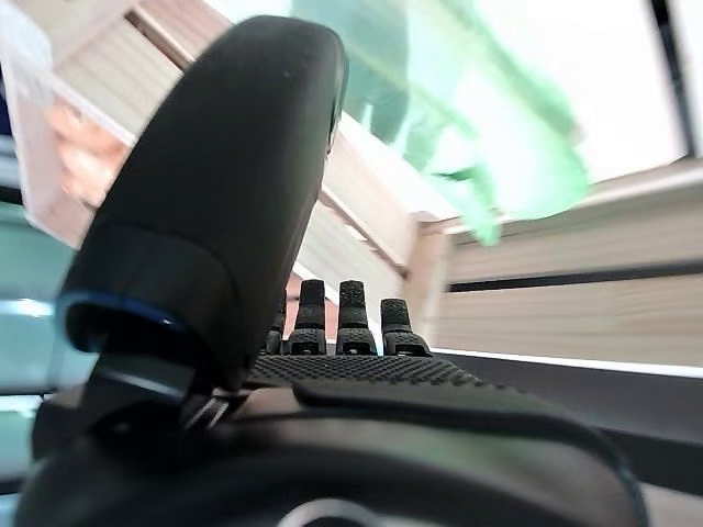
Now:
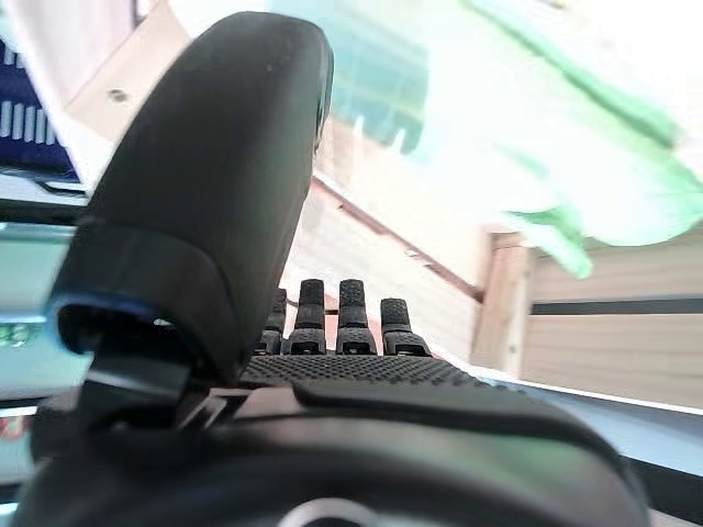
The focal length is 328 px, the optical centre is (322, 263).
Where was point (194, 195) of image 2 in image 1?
on the gripper
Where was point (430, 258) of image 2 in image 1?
[364, 234]
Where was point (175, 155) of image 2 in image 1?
on the gripper
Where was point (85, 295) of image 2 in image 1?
on the gripper
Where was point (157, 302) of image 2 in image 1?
on the gripper
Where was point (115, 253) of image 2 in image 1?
on the gripper
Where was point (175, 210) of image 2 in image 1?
on the gripper
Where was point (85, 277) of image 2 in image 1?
on the gripper
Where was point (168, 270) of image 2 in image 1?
on the gripper
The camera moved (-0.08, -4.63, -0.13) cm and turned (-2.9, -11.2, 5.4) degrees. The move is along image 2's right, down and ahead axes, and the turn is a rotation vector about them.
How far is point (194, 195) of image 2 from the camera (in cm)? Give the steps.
Same point in image 1: it moves with the camera, so can't triangulate
Estimated depth: about 5.5 cm
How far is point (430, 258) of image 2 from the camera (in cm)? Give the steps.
Same point in image 1: (364, 234)
Lens distortion: small
Without the rotation = (364, 234) rotated by (2.9, 11.2, -5.4) degrees = (428, 208)
Disparity in y = 208 - 258 = -50 px
Pixels from centre = 208 - 263 = -55 px
Depth = (focal length * move down - pixels from centre * move ahead) / disparity = (328 * (-4.63) - (-55) * (-0.13)) / (-50) = (-1518.64 - 7.15) / (-50) = -1525.79 / (-50) = 30.5 cm
